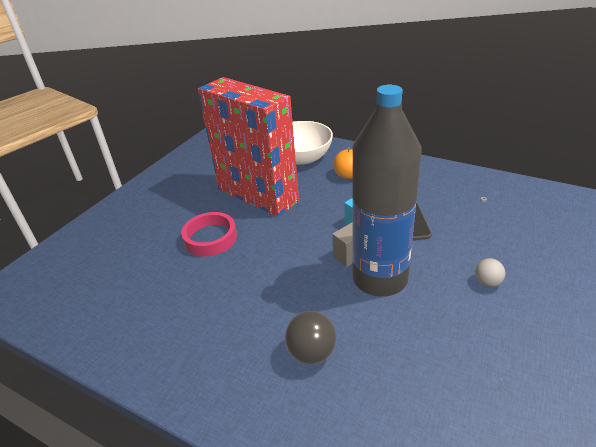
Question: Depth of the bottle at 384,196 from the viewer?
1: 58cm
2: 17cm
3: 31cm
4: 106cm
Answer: 1

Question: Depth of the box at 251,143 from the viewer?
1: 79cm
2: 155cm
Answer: 1

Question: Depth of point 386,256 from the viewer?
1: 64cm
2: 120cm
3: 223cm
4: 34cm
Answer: 1

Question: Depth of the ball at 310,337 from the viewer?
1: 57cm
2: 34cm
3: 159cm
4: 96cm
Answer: 1

